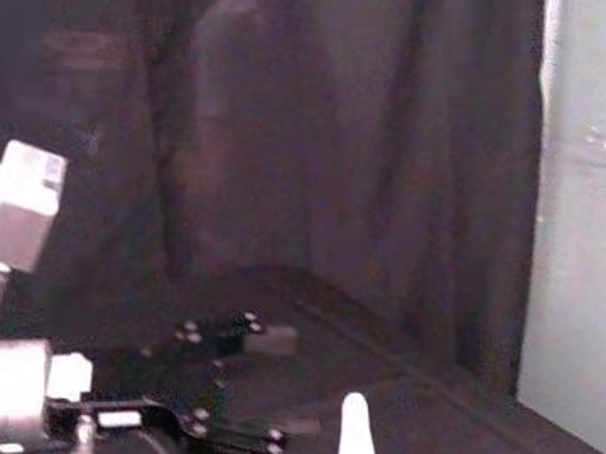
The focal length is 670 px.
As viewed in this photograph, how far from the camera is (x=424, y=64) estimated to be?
2.621 ft

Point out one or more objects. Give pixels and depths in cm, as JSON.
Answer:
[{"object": "curtain", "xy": [281, 70], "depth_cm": 75.5}]

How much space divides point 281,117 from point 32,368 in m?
0.490

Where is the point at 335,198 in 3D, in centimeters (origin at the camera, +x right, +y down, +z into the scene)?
(4.0, -3.5, 83.0)

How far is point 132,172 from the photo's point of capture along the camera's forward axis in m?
0.742

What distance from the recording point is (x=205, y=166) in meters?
0.768

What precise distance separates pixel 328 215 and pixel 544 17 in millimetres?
353

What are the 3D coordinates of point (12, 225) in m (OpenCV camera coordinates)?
(-0.117, -0.001, 0.270)

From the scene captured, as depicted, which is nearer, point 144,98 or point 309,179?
point 144,98

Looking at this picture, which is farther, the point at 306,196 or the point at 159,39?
the point at 306,196

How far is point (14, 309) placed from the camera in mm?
756

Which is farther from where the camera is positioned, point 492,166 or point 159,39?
point 492,166

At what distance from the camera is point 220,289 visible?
77.1cm

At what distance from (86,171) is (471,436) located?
478mm

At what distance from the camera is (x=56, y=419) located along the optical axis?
0.349 meters

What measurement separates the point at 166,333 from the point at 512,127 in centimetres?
48.8

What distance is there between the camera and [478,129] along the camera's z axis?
83.7 cm

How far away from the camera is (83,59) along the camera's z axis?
27.01 inches
